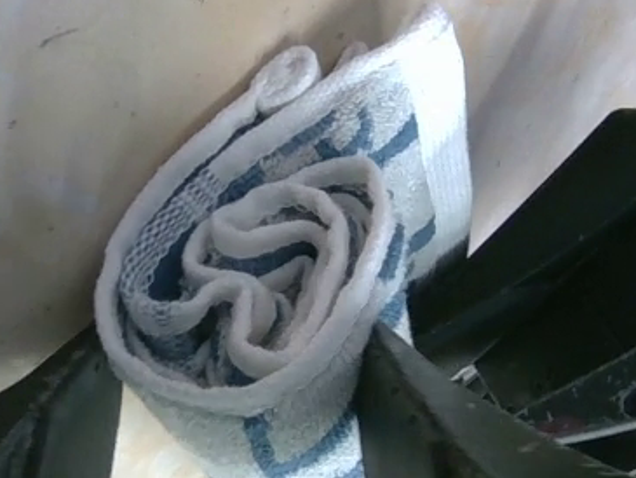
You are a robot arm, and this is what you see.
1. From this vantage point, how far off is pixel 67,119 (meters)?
0.110
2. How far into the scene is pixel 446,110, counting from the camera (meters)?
0.170
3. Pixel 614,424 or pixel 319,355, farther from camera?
pixel 614,424
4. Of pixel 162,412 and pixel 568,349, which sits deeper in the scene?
pixel 568,349
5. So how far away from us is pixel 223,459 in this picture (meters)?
0.136
